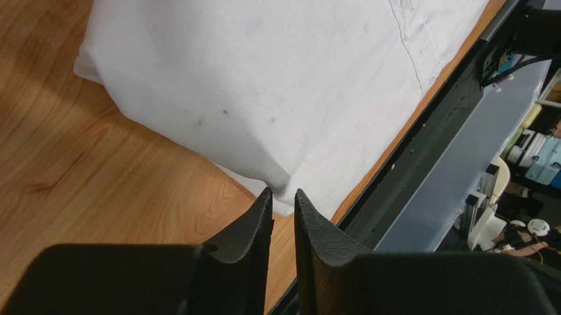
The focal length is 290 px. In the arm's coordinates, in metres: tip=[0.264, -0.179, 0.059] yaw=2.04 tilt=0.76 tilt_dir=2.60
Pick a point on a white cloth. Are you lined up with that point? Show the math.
White cloth: pixel (281, 84)
Going straight down, the gripper lands at: (232, 158)
Error right in the picture ≈ 0.033 m
Error up in the picture ≈ 0.045 m
Picture right, in the arm's axes = (cos(yaw), sin(yaw)) = (cos(2.04), sin(2.04)) = (-0.452, 0.892)
Picture up, in the arm's axes = (-sin(yaw), cos(yaw)) = (-0.892, -0.452)
Move = error right · picture right + error up · picture up = 0.033 · (-0.452, 0.892) + 0.045 · (-0.892, -0.452) = (-0.055, 0.009) m
Goal = tip + move = (0.264, -0.179) + (-0.055, 0.009) = (0.209, -0.170) m
Length of the move = √((-0.055)² + 0.009²) = 0.056 m
Lined up (within 0.02 m)? 0.056 ≥ 0.02, so no
